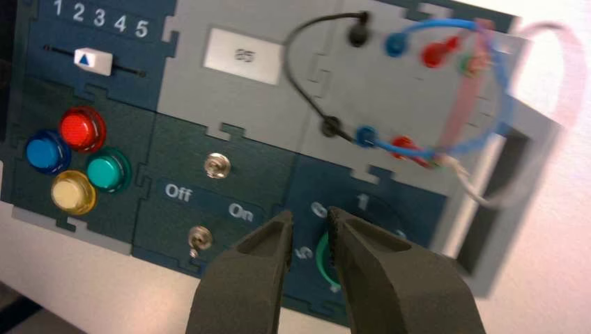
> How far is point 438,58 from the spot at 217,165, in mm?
150 mm.
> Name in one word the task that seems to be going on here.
Manipulation
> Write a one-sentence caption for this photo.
A dark gripper reaches over a grey task board fitted with colourful buttons, switches, a slider and plugged-in cables.
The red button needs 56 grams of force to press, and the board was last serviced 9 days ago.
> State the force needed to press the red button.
56 grams
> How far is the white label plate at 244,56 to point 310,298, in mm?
169 mm.
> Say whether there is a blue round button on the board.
Yes, there is a blue round button on the board.
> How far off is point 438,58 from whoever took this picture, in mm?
170 mm.
